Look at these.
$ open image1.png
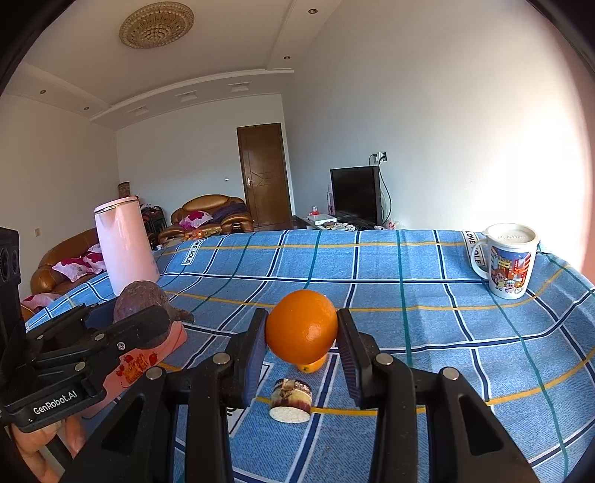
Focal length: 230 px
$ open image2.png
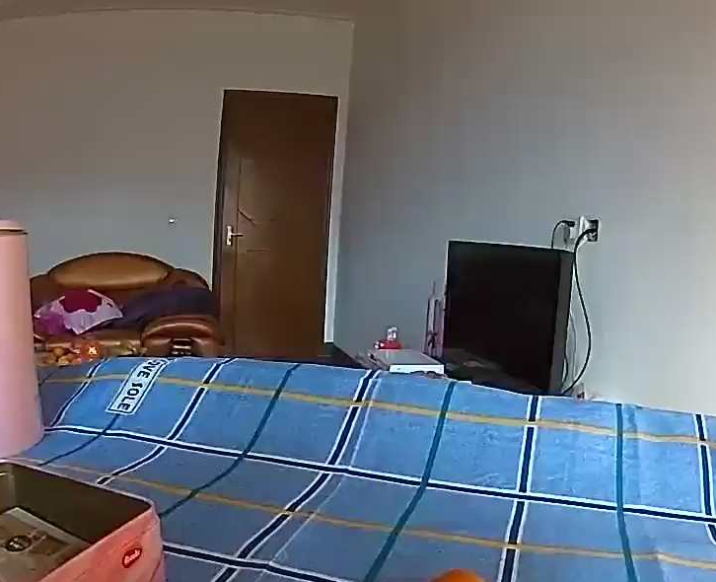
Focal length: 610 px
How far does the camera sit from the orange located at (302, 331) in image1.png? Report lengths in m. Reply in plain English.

Its depth is about 0.10 meters.

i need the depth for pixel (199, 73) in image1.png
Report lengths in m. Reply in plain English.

2.44 meters or so.

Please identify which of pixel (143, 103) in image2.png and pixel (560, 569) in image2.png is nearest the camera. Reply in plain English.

Closer: pixel (560, 569) in image2.png

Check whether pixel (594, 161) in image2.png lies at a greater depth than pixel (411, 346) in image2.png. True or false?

false

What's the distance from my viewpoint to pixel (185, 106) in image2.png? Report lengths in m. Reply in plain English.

Around 4.29 meters.

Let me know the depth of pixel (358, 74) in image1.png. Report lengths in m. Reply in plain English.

Roughly 1.47 meters.

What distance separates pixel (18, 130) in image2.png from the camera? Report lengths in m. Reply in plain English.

It's about 3.90 meters away.

